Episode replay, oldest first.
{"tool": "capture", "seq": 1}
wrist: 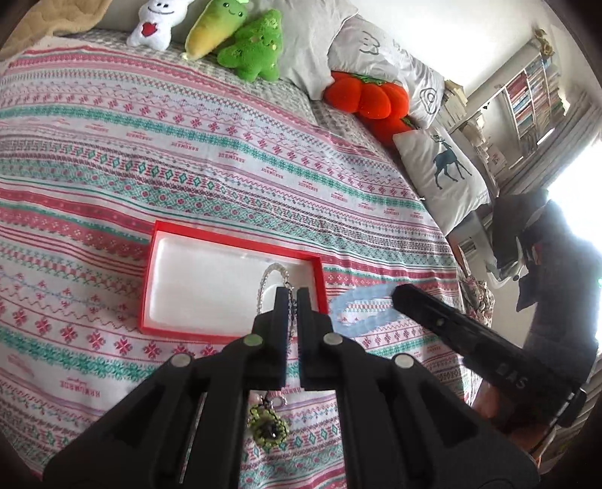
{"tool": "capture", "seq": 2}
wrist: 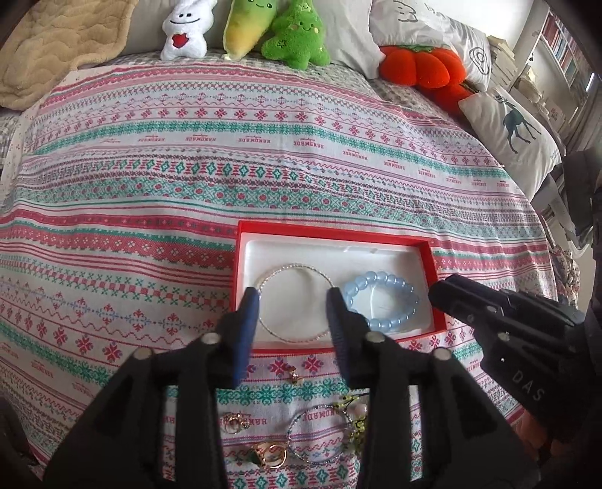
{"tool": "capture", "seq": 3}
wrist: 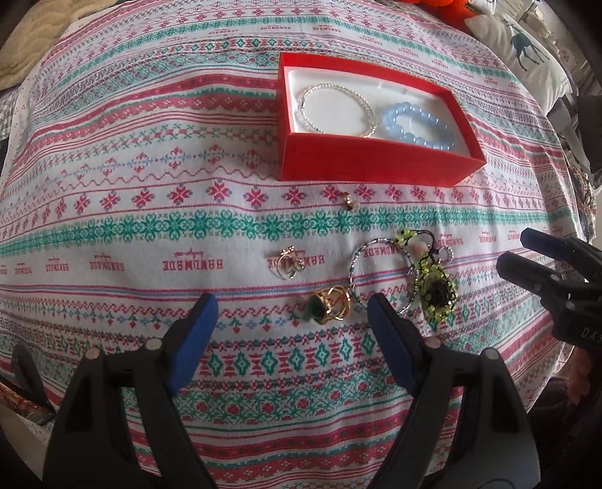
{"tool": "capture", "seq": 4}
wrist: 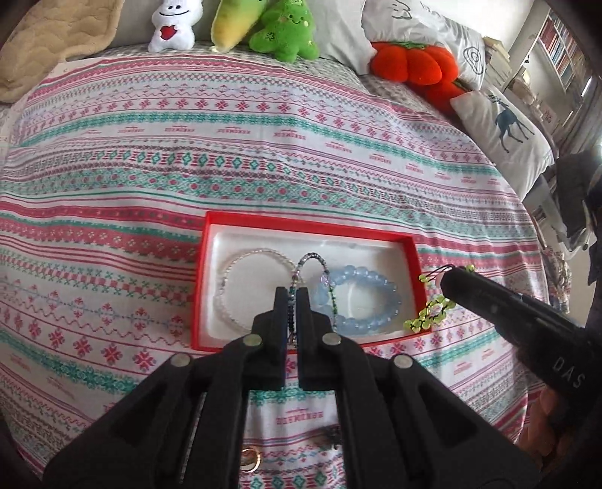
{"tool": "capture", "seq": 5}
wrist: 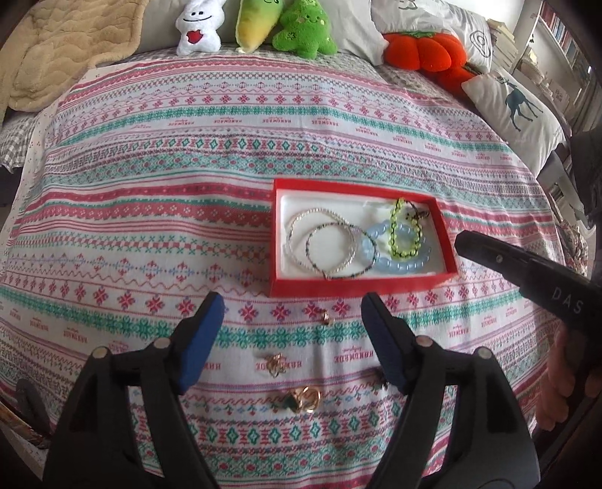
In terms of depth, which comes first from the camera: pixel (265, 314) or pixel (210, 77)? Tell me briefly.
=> Pretty sure it's pixel (265, 314).
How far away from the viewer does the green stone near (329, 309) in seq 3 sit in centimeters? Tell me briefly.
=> Depth: 13.7 centimetres.
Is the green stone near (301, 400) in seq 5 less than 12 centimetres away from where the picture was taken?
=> no
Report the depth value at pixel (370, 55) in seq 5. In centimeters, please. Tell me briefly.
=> About 54.8 centimetres.
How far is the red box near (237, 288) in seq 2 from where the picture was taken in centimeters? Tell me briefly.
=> It's 15.4 centimetres away.
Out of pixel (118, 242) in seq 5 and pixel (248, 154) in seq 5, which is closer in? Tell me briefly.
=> Pixel (118, 242) in seq 5 is nearer.
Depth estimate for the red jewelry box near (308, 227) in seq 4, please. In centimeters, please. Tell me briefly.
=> Roughly 17.5 centimetres.
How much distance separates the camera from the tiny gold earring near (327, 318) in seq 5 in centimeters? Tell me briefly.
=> The camera is 19.9 centimetres from the tiny gold earring near (327, 318) in seq 5.
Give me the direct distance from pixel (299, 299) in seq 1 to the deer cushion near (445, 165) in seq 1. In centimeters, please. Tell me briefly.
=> 83.1 centimetres
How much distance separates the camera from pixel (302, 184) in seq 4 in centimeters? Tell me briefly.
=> 23.5 centimetres from the camera.
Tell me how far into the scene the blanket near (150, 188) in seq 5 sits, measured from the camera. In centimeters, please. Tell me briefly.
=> It's about 22.4 centimetres away.
